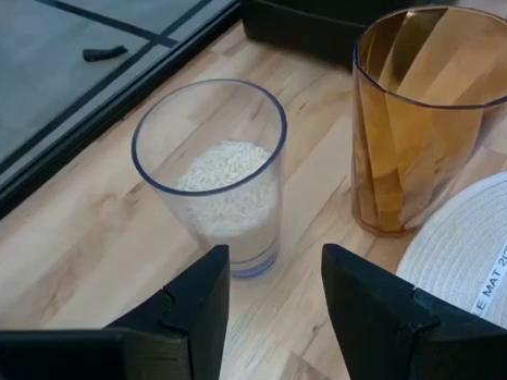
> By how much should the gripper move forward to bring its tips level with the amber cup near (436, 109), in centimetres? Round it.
about 8 centimetres
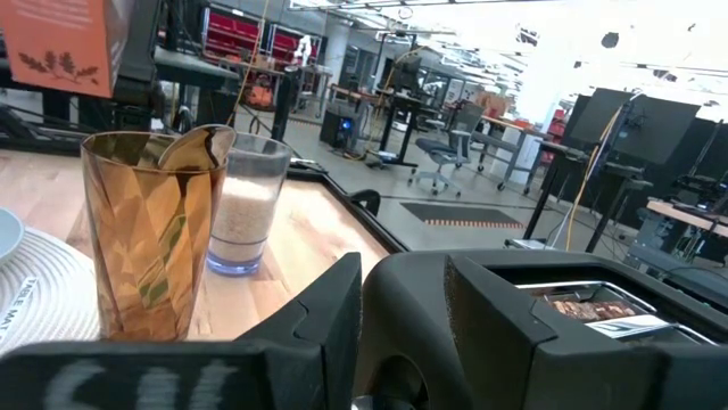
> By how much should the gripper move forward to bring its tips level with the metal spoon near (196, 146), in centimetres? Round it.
about 16 centimetres
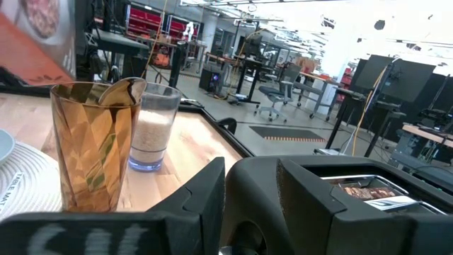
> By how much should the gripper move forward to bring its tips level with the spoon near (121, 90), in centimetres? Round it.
about 16 centimetres
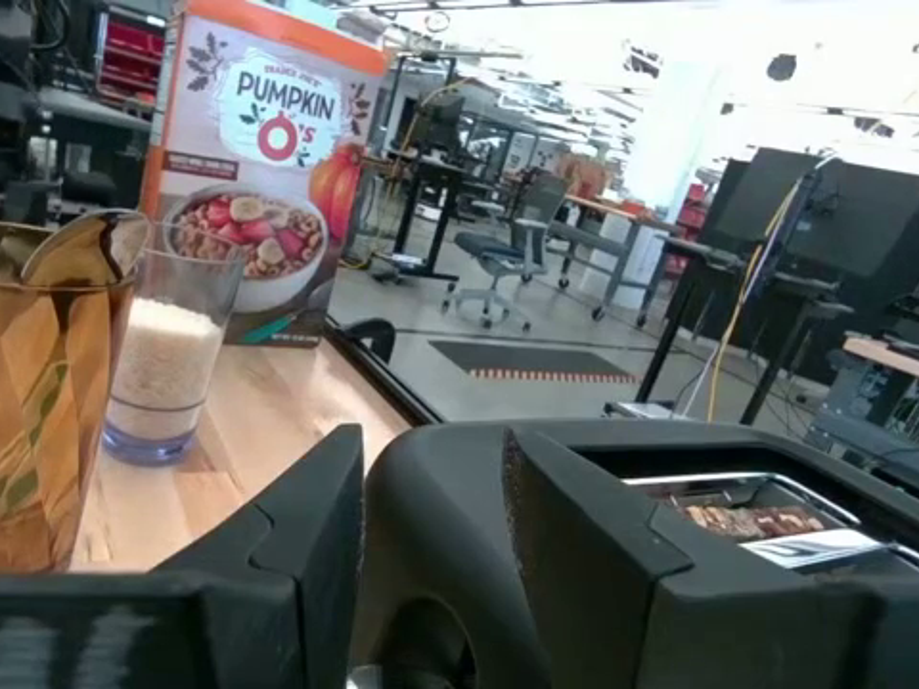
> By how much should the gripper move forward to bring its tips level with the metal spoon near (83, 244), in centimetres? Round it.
about 16 centimetres
